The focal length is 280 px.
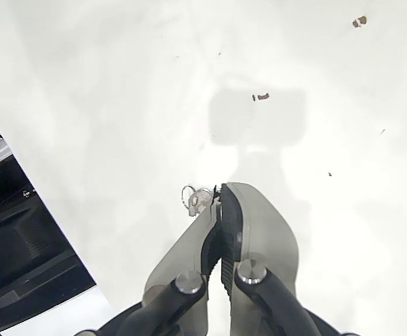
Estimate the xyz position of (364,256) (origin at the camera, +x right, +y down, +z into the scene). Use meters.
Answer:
(0.132, 0.072, 0.213)

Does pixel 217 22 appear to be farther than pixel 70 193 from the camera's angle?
No

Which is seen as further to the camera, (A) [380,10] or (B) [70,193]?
(B) [70,193]

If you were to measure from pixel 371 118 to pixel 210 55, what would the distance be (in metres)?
0.128

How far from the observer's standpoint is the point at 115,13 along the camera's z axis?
0.746 feet

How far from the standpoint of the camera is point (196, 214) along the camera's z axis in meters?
0.237

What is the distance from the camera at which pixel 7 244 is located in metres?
0.620

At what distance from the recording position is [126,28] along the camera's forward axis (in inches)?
8.94

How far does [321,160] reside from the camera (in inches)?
8.29

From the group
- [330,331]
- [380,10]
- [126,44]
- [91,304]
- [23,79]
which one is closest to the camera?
[330,331]

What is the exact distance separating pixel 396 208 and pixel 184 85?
0.191 metres

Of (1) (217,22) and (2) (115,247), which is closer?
(1) (217,22)

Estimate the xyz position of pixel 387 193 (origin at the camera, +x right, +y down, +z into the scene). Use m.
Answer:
(0.143, 0.019, 0.204)

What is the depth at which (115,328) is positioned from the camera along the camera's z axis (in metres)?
0.077

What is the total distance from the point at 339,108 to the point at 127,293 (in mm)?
245

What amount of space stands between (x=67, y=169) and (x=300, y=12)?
223mm

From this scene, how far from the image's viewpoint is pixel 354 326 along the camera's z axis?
0.222 metres

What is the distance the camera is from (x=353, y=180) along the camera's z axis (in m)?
0.208

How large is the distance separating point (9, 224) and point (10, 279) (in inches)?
4.74

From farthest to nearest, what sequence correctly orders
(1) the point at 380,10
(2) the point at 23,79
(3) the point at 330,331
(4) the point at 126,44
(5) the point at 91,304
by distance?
(5) the point at 91,304 → (2) the point at 23,79 → (4) the point at 126,44 → (1) the point at 380,10 → (3) the point at 330,331

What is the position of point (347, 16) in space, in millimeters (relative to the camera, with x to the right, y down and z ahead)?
(99, -106, 195)

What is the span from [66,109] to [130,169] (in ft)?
0.236

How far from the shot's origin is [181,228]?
0.241 m
